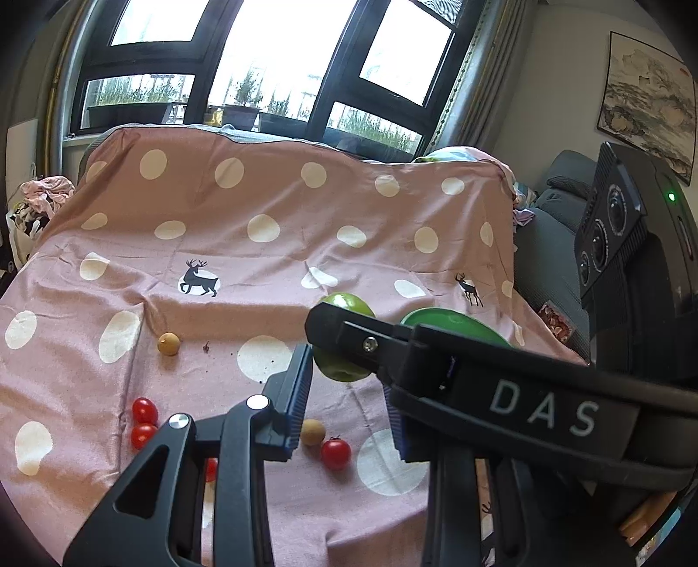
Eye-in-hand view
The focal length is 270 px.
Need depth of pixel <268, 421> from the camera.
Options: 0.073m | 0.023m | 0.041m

0.073m

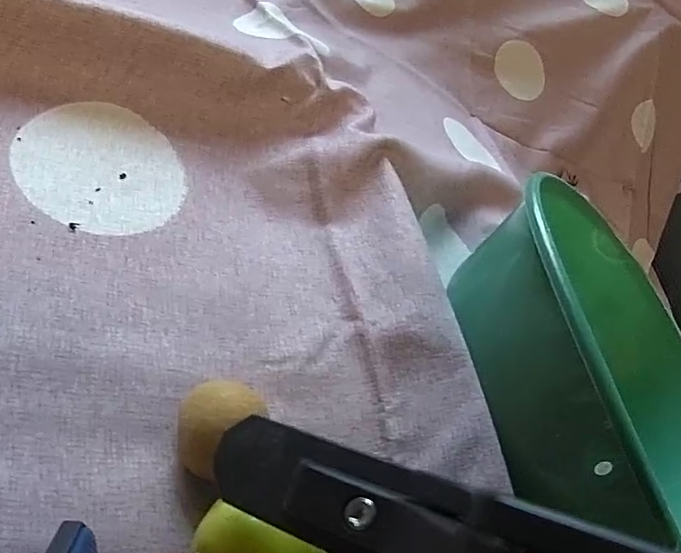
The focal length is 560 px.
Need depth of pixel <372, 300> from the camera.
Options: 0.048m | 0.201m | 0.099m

0.201m

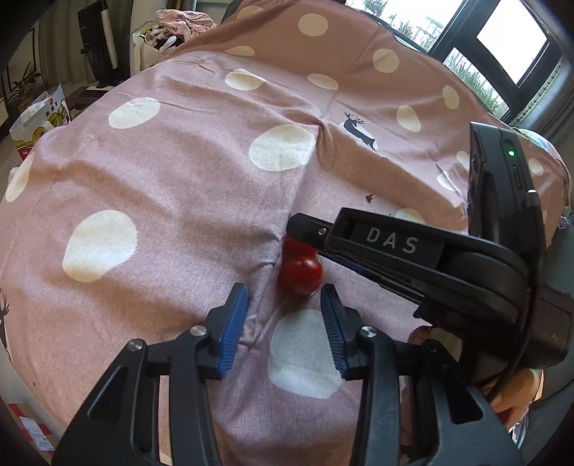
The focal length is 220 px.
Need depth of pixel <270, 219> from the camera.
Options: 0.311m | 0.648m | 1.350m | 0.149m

0.149m

